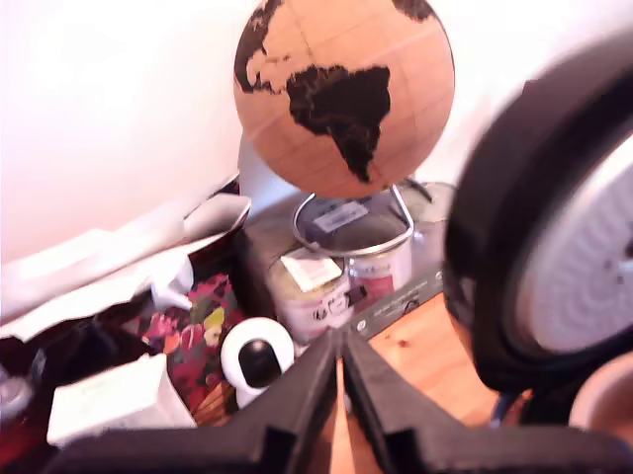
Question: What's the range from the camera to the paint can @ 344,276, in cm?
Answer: 52.3 centimetres

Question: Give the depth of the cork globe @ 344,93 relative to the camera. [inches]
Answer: 16.0 inches

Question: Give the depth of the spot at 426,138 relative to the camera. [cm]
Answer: 44.6 centimetres

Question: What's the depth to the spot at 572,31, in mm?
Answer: 759 millimetres

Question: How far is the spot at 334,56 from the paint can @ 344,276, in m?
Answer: 0.243 metres

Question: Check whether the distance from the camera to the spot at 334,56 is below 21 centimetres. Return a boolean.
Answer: false

